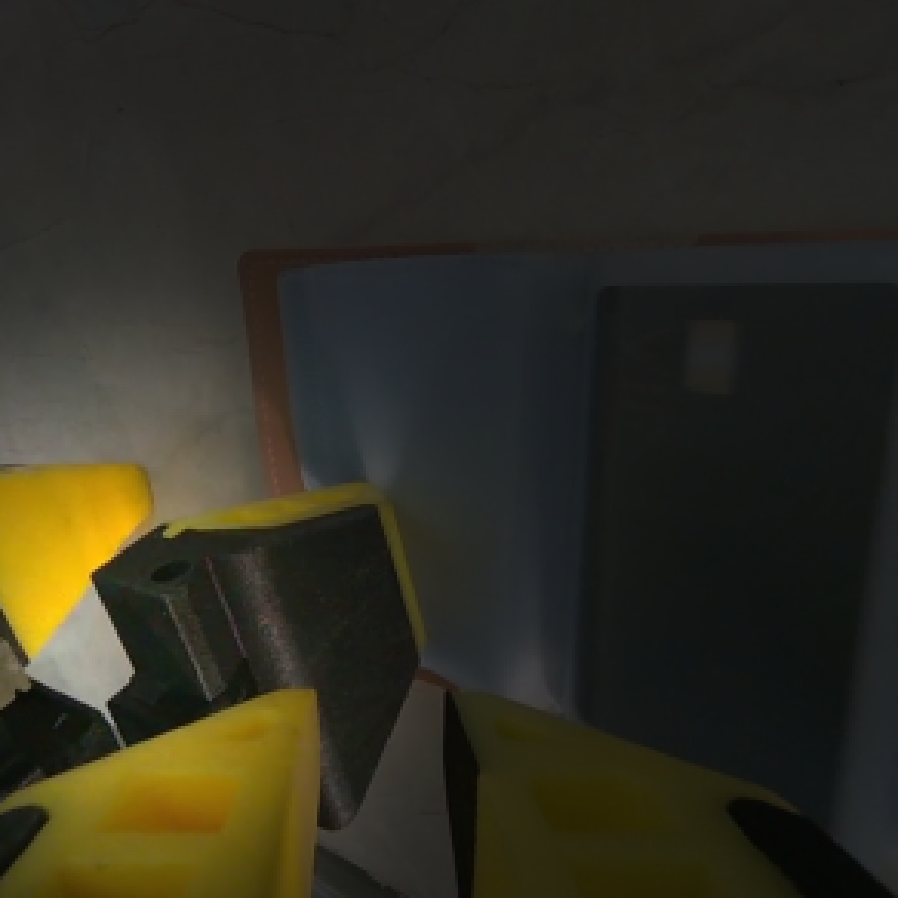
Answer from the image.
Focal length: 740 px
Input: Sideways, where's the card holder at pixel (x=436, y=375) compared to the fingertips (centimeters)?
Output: It's 1.2 cm to the right.
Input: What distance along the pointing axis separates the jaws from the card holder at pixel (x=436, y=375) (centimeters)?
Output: That'd be 7.5 cm.
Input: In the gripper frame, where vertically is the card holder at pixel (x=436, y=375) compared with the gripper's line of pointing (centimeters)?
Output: The card holder at pixel (x=436, y=375) is 2.0 cm up.
